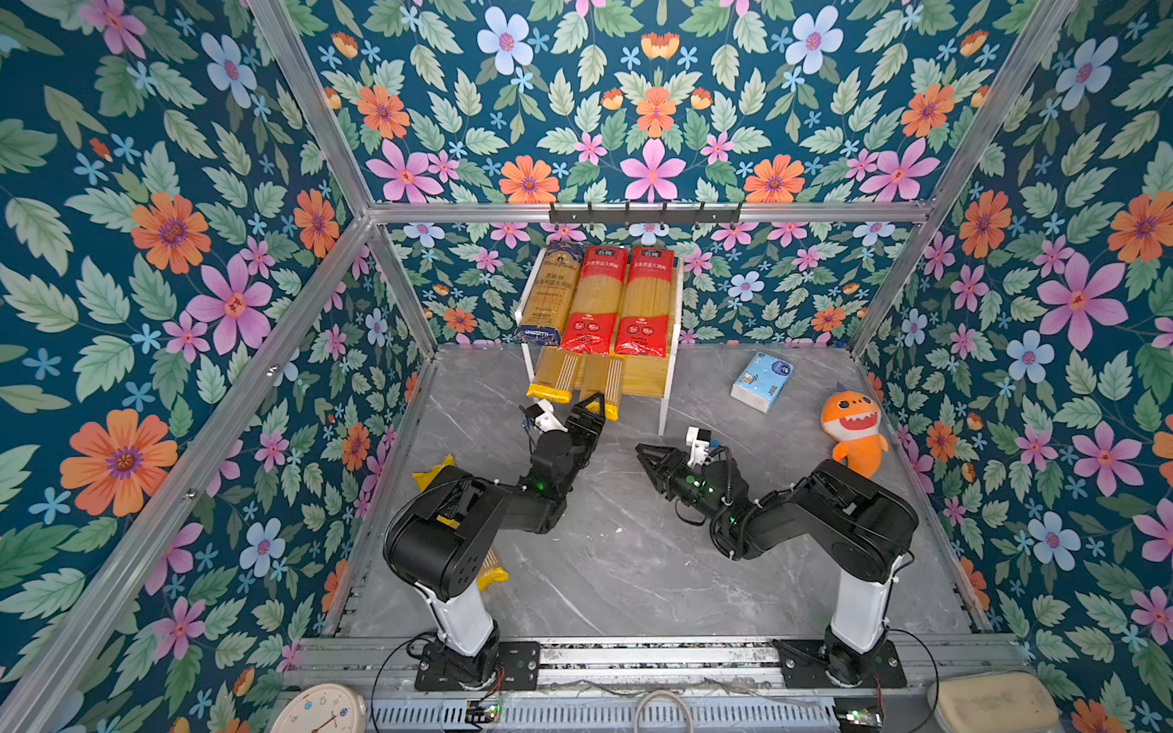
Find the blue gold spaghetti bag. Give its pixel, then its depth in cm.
(551, 297), 81.8 cm
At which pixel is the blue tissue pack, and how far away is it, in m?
(761, 383), 1.077 m
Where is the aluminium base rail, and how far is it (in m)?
(572, 666), 0.769 m
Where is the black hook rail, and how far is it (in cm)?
(591, 217), 93.4 cm
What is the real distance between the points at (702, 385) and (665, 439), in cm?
19.6
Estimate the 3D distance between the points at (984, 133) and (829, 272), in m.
0.361
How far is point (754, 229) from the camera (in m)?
1.002
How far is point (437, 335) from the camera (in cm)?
125.1
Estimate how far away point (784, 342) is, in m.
1.269
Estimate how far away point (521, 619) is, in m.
0.812
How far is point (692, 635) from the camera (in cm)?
79.4
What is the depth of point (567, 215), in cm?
93.7
